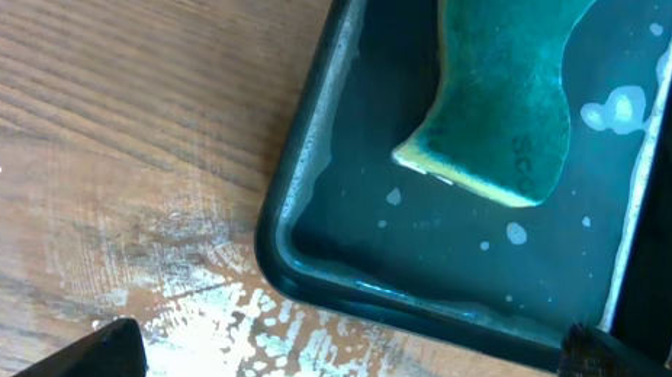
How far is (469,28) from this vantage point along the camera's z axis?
21.1 cm

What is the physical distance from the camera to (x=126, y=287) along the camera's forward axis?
21.7 cm

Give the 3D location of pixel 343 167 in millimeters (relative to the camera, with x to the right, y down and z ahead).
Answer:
(4, -10, 222)

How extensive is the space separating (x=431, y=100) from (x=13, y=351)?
0.221 m

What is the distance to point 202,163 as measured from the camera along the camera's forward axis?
8.73 inches

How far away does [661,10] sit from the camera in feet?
0.790

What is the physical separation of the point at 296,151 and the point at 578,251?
0.488 ft

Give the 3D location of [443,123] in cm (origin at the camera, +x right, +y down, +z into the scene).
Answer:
(4.7, -2.8, 20.6)

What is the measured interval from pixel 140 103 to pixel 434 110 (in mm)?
135

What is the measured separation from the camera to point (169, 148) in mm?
220

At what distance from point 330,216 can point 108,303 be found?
0.107 m

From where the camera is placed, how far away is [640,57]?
239 millimetres

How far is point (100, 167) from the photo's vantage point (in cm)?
21.7

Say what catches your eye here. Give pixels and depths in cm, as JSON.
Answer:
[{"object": "sponge", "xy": [501, 64], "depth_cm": 21.0}]

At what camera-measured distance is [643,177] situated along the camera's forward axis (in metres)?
0.236
